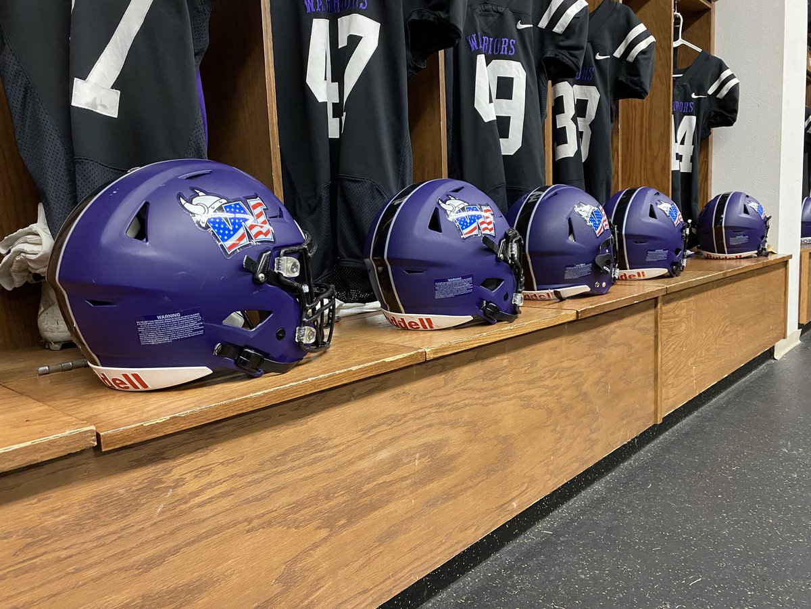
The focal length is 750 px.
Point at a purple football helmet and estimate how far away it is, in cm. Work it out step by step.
Pixel: (186, 279)
Endpoints: (50, 261), (332, 298)
Apparent size = sqrt((332 - 50)**2 + (298 - 261)**2) = 284 px
Physical size ~ 29.0 cm
Distance from the camera = focal length * physical size / apparent size = 750 * 29.0 / 284 = 76.6 cm
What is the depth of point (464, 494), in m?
0.955
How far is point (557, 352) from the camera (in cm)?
110.4
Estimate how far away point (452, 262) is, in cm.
100.4
